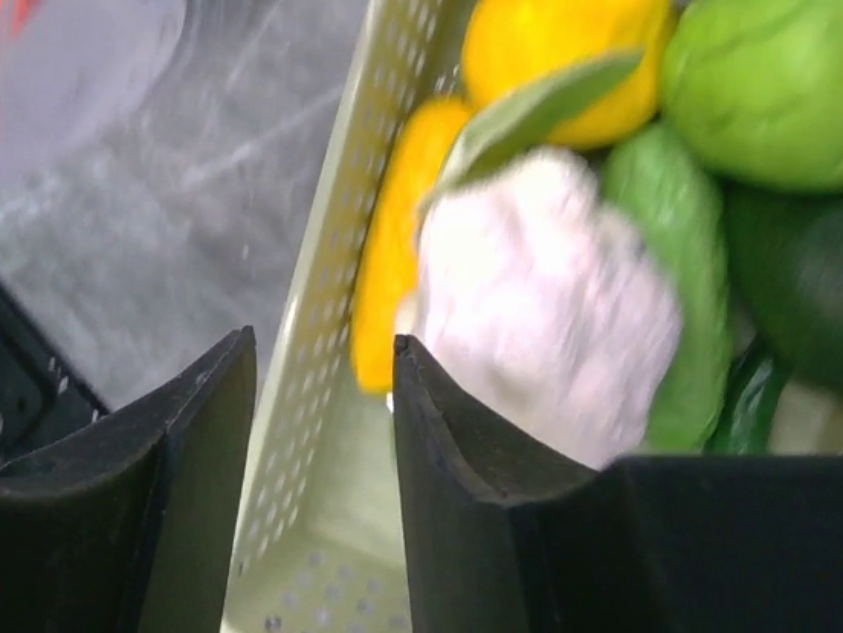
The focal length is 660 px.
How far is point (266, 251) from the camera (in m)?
0.322
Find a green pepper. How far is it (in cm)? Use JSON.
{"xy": [759, 373], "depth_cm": 24.0}
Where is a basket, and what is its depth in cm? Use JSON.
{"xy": [318, 571], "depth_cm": 29.4}
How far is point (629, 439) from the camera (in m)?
0.186
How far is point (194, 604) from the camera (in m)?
0.093
